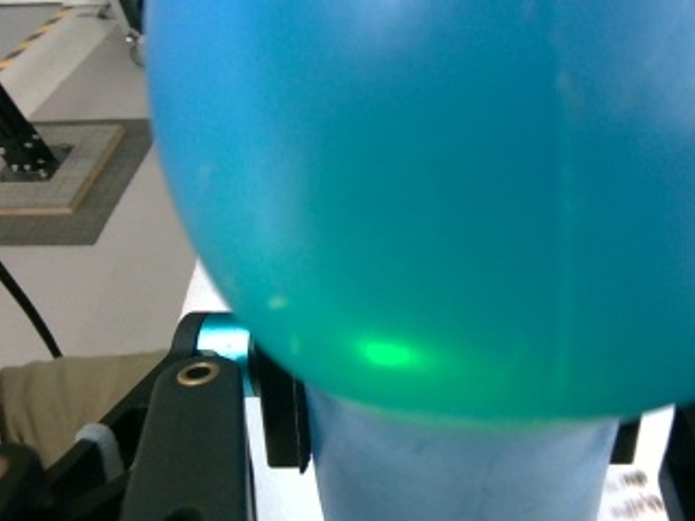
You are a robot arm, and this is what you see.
### Work out how far the spot at <168, 270> is from the camera's viewpoint. [m]
1.27

### What is the direct line distance between the spot at <155, 248> and the spot at <194, 391>, in m?
1.36

### Please determine how far apart the spot at <168, 270> and the spot at <74, 389> are. [m]
0.90

### how far between the spot at <168, 226> and the spot at <53, 363>
[m]
1.01

